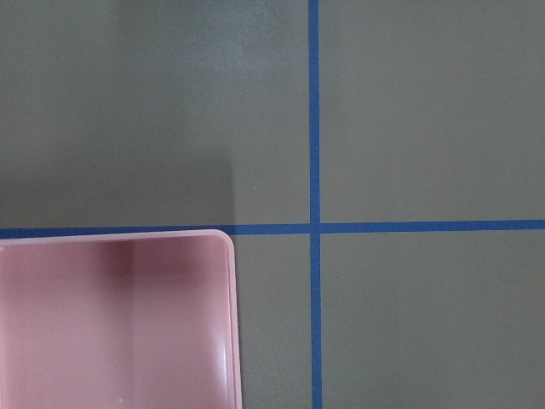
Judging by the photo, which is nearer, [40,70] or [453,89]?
[40,70]

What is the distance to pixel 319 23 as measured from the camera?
15.73 inches

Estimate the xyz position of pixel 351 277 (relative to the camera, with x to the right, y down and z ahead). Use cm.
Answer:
(7.9, 7.5, 40.1)

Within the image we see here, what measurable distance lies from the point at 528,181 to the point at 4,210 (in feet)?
1.736

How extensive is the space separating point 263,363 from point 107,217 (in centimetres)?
21.1

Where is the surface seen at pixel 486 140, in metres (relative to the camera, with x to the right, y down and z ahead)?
(0.222, -0.066, 0.410)

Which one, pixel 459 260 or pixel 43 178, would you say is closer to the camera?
pixel 43 178

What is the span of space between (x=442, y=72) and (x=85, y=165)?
37.2 cm

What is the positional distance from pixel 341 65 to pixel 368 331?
272 millimetres

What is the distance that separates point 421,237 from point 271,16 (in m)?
0.271

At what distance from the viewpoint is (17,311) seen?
0.376 metres

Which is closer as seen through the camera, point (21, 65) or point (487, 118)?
point (21, 65)

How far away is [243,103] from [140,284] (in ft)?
0.672

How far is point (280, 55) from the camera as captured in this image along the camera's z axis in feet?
1.301

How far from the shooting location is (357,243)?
0.401 meters

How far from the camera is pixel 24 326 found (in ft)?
1.235

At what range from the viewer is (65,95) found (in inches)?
15.08

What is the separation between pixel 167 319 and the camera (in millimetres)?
386

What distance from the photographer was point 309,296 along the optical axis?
0.398 m

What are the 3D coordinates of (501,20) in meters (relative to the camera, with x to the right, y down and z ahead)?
(0.240, -0.192, 0.412)

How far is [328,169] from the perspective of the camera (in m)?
0.400
